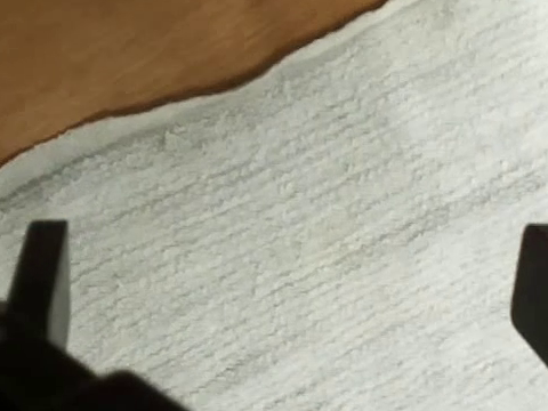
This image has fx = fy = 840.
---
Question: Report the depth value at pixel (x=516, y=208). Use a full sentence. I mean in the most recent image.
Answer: The scene depth at pixel (x=516, y=208) is 0.322 m.

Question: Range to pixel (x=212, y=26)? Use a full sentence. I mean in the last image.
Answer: The camera sees pixel (x=212, y=26) at a depth of 0.260 m.

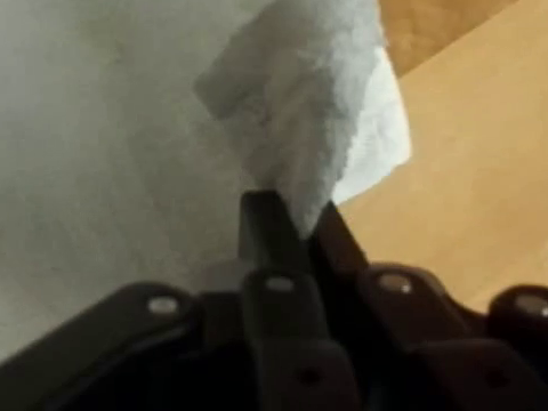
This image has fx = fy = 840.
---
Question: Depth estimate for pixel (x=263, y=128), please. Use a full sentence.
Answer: Relative to the camera, pixel (x=263, y=128) sits at a depth of 0.184 m.

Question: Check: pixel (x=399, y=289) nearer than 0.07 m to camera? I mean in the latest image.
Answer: no

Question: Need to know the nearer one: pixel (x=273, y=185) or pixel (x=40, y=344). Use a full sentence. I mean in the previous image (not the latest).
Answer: Between pixel (x=273, y=185) and pixel (x=40, y=344), the one closer to the camera is pixel (x=40, y=344).

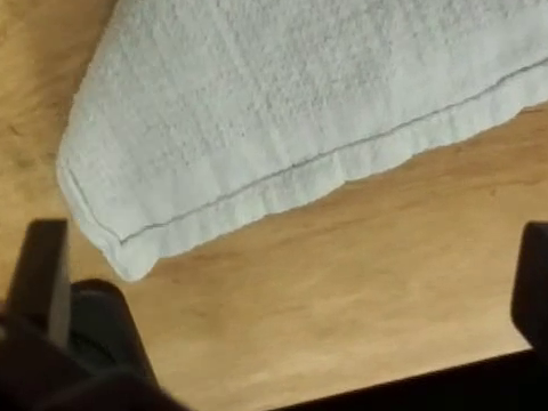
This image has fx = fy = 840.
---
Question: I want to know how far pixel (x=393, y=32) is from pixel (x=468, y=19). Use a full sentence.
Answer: Measured point to point, pixel (x=393, y=32) and pixel (x=468, y=19) are 0.024 m apart.

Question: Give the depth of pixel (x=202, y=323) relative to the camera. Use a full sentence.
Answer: The camera sees pixel (x=202, y=323) at a depth of 0.325 m.

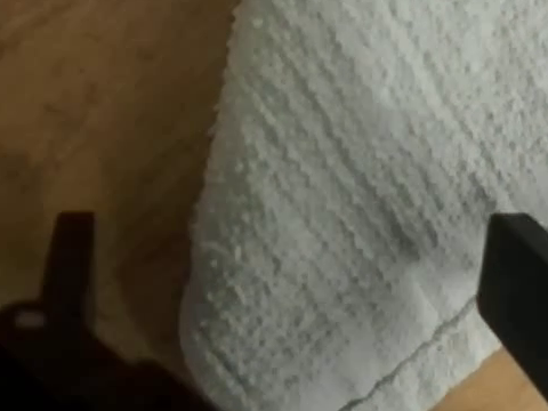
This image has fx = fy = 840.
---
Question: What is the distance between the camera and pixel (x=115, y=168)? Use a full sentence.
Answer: The z-distance from the camera to pixel (x=115, y=168) is 0.161 m.

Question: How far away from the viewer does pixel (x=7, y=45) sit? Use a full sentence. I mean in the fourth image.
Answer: Along the camera's viewing axis, pixel (x=7, y=45) is 0.147 m out.

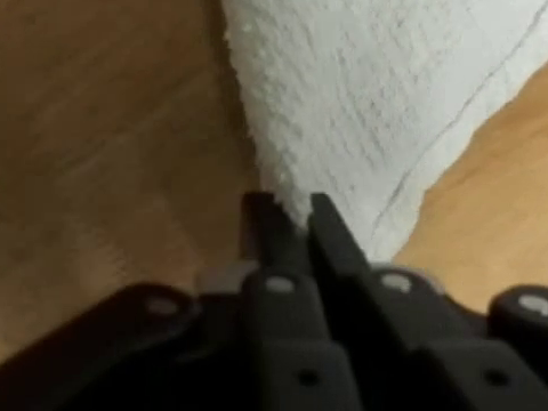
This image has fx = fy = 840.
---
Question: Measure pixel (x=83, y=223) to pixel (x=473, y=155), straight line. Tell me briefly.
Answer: Straight-line distance, pixel (x=83, y=223) to pixel (x=473, y=155): 0.119 m.

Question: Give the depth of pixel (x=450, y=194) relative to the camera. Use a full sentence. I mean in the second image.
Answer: The estimated depth of pixel (x=450, y=194) from the camera is 0.382 m.

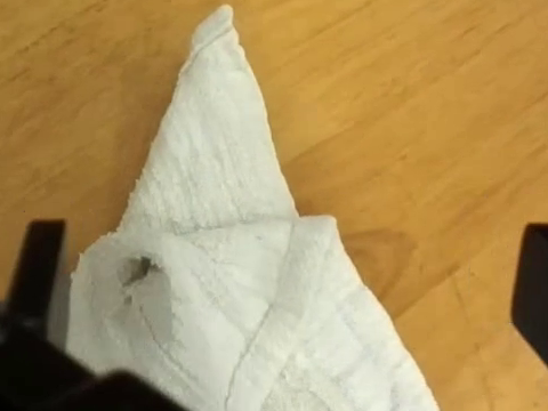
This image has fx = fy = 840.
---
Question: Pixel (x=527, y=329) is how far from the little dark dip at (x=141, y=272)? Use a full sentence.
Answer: The 3D distance between the little dark dip at (x=141, y=272) and pixel (x=527, y=329) comes to 0.150 m.

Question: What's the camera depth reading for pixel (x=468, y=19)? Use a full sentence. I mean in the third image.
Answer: Looking through the camera, pixel (x=468, y=19) is about 0.266 m away.

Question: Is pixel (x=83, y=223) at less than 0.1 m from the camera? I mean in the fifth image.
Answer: no

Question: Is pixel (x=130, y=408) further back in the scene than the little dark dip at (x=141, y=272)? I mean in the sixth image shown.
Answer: no

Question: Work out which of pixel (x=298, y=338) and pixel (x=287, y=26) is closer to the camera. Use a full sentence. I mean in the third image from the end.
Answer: Of the two, pixel (x=298, y=338) and pixel (x=287, y=26), the one nearest the camera is pixel (x=287, y=26).

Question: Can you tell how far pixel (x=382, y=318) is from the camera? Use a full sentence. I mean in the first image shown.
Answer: Relative to the camera, pixel (x=382, y=318) sits at a depth of 0.319 m.

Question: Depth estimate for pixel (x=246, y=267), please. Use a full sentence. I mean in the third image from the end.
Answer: From the lens, pixel (x=246, y=267) is about 0.160 m away.

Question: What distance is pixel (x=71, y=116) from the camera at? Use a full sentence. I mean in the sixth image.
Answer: The range from the camera to pixel (x=71, y=116) is 0.312 m.

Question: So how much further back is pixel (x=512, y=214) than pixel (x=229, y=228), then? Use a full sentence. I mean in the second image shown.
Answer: The additional distance from the camera to pixel (x=512, y=214), beyond pixel (x=229, y=228), is 0.203 m.

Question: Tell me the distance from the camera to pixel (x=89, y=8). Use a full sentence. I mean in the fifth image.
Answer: Pixel (x=89, y=8) sits 0.207 m from the camera.

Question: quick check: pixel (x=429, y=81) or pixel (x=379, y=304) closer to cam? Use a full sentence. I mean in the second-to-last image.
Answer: The nearer to the camera, of pixel (x=429, y=81) and pixel (x=379, y=304), is pixel (x=379, y=304).

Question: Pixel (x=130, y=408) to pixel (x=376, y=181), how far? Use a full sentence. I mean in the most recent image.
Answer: As the crow flies, pixel (x=130, y=408) to pixel (x=376, y=181) is 0.272 m.

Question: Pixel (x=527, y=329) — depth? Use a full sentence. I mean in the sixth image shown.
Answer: Pixel (x=527, y=329) lies at roughly 0.170 m from the camera.

